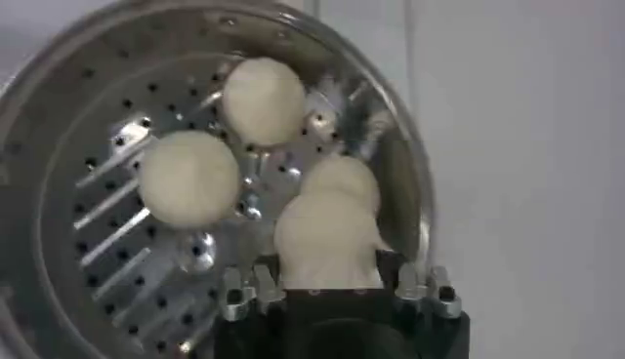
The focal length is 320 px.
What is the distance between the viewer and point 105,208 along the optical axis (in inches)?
9.28

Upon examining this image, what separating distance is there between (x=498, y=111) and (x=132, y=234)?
1.908ft

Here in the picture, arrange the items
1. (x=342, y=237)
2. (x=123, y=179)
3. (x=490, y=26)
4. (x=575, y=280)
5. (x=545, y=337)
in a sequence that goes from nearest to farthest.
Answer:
1. (x=342, y=237)
2. (x=123, y=179)
3. (x=545, y=337)
4. (x=575, y=280)
5. (x=490, y=26)

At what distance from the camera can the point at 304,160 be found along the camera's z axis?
303mm

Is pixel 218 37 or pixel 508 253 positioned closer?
pixel 218 37

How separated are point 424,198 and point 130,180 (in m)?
0.235

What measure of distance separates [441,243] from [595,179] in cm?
42.8

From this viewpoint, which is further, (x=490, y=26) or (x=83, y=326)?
(x=490, y=26)

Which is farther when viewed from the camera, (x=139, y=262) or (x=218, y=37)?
(x=218, y=37)

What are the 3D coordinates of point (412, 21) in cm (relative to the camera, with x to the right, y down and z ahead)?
(18.7, -30.9, 60.4)

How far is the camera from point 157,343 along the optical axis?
229 mm

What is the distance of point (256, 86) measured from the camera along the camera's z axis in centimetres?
24.7

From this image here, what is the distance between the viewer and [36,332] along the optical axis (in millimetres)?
171

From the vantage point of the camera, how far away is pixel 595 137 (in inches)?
25.97

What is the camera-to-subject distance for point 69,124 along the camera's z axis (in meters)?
0.233

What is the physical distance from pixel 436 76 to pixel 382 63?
96mm

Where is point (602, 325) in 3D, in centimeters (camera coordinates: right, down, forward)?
(49.8, 24.5, 54.7)

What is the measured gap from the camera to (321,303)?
0.129m

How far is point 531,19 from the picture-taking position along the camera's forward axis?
0.666 metres

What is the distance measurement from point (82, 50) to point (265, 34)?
0.422ft

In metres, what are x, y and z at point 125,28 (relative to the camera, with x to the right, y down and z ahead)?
(-0.123, -0.101, 0.205)

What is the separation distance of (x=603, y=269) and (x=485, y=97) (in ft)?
1.261

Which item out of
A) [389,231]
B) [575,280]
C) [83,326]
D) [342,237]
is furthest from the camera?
[575,280]
